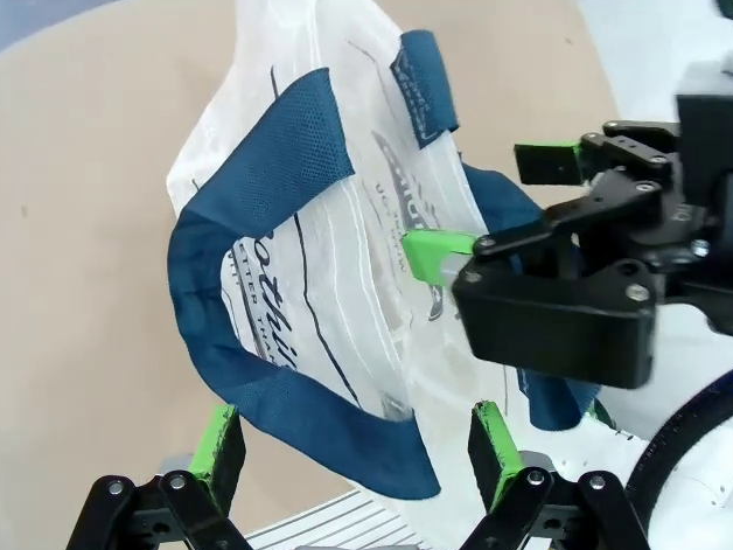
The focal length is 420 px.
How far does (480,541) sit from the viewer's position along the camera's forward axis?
0.07 m

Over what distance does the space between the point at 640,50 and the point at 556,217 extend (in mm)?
655

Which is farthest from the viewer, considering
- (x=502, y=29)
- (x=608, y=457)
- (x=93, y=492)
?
(x=608, y=457)

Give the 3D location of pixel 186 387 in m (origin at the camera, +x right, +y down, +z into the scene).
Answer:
(-0.175, 0.108, 0.375)

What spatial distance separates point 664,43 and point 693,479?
0.67m

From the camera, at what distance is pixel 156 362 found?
364mm

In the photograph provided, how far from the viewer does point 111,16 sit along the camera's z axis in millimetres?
321

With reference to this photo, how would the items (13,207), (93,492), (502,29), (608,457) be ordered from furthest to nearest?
(608,457) > (502,29) > (13,207) > (93,492)

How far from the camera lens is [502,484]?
98 millimetres

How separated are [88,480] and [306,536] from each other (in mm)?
254

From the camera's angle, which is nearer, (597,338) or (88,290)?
(597,338)

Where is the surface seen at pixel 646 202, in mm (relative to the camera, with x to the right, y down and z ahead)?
(90, -24, 114)

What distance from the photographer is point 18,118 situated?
0.29 m

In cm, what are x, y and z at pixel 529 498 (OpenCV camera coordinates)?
(3.8, 5.2, 8.4)

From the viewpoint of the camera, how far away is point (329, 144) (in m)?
0.12

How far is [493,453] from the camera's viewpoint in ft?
0.36

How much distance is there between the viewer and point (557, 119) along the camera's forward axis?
52.7 centimetres

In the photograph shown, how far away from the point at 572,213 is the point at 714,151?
0.167 ft

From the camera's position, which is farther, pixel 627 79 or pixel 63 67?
pixel 627 79

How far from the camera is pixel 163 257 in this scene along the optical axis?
0.36 meters

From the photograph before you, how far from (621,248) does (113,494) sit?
0.16 meters

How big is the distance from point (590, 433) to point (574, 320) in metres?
0.72
